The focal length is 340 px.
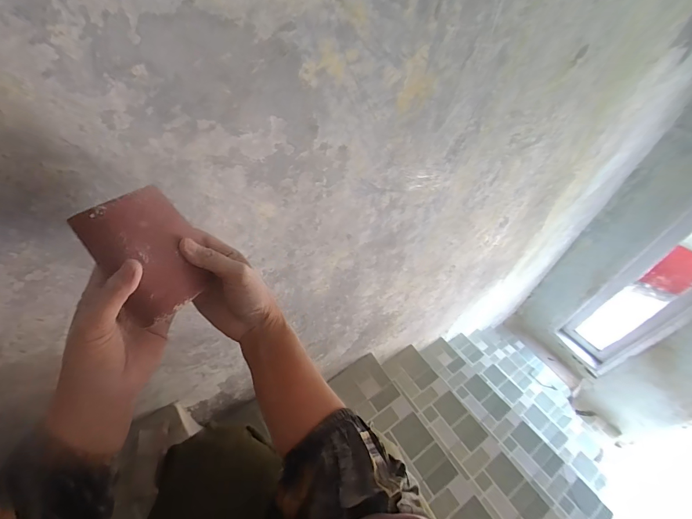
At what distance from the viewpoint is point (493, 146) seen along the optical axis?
2.284ft

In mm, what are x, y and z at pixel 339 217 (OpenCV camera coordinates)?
(-10, -67, 547)

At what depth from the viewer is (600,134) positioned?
1069 millimetres

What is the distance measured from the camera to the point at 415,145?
1.763 feet

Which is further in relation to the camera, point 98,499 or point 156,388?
point 156,388

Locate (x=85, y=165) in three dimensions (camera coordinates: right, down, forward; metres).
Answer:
(-0.225, -0.081, 0.292)

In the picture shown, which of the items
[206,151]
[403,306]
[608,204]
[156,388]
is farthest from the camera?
[608,204]

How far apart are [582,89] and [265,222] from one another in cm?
78.6

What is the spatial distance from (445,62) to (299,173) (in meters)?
0.25

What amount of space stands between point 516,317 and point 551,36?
244.4 centimetres

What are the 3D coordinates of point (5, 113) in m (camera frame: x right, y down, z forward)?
(-0.243, -0.104, 0.241)

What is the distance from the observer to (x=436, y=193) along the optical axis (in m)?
0.69

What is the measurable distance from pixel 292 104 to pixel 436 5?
201 mm

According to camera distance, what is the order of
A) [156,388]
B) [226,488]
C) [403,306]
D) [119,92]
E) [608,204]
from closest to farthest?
[119,92] → [226,488] → [156,388] → [403,306] → [608,204]

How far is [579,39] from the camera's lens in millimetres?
611

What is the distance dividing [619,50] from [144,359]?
1029 mm

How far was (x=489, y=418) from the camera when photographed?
4.749ft

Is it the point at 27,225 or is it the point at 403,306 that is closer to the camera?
the point at 27,225

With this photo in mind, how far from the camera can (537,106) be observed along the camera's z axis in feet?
2.27

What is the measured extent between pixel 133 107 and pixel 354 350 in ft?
2.92

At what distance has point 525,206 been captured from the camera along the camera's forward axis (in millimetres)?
1091

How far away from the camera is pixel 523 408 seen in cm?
171.0

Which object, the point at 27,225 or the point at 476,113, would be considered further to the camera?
the point at 476,113
